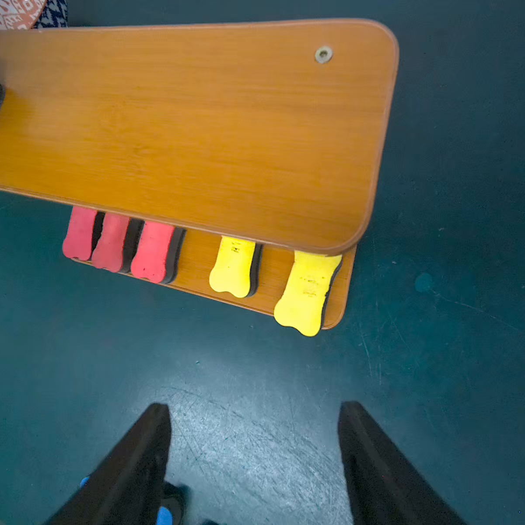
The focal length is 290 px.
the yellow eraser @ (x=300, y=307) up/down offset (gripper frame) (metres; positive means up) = -0.05
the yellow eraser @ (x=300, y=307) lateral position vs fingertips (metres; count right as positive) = 0.04
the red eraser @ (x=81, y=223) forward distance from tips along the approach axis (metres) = 0.22
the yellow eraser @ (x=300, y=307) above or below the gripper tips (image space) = above
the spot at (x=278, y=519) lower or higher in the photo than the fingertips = lower
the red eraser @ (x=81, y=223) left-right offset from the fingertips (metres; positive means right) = -0.17
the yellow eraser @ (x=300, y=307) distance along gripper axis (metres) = 0.13
